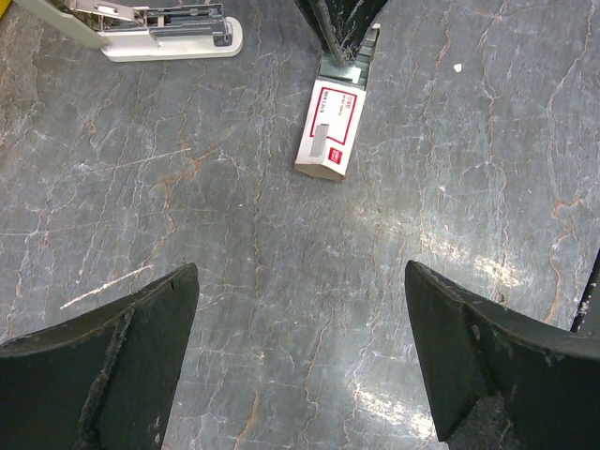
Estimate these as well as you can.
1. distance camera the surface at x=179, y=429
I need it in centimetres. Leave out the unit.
24.6
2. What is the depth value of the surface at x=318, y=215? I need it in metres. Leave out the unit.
0.268
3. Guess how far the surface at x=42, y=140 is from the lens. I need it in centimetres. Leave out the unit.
27.1
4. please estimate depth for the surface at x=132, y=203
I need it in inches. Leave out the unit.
10.5
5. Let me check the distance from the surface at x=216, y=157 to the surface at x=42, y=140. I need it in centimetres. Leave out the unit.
13.0
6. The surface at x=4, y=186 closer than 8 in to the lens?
No.
